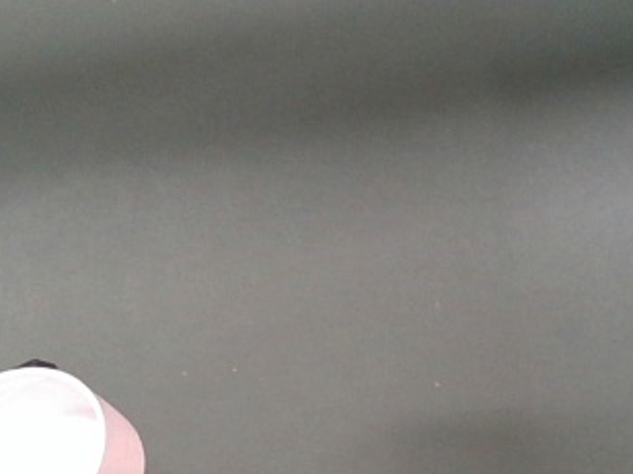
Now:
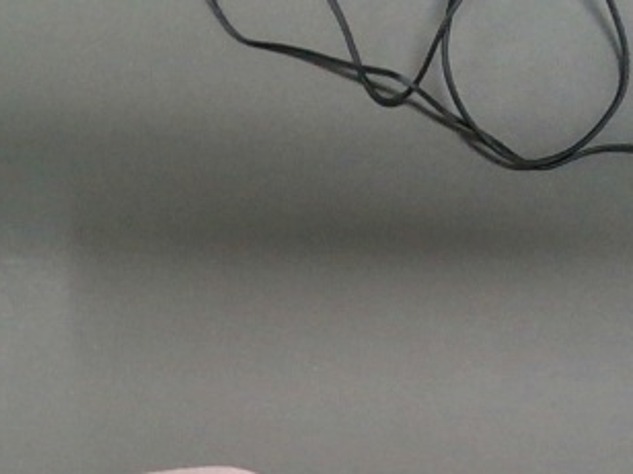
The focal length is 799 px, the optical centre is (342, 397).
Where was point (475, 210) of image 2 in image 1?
out of view
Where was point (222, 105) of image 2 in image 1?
out of view
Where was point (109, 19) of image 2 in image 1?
out of view
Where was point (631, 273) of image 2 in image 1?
out of view
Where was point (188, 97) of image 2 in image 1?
out of view
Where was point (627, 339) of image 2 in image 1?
out of view
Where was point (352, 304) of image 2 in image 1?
out of view
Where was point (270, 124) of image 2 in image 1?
out of view
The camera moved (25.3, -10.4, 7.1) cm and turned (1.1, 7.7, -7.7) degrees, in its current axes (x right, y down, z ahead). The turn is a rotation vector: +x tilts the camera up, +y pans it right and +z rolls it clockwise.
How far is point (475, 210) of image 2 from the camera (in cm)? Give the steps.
In image 1: out of view, so can't triangulate
Estimated depth ≈ 55.3 cm
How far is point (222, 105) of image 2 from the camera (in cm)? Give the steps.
In image 1: out of view, so can't triangulate
Estimated depth ≈ 54.9 cm
